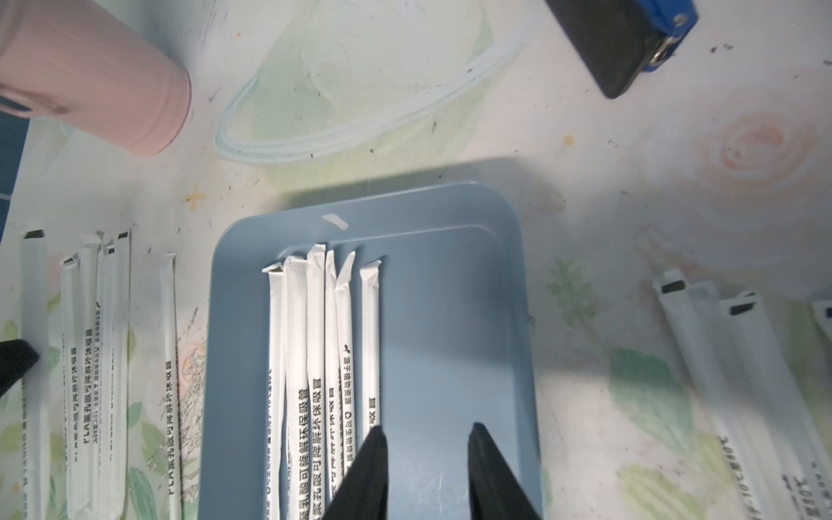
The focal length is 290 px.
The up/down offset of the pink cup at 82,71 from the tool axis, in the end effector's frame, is 0.11 m up.
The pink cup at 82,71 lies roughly 0.32 m from the fingertips.
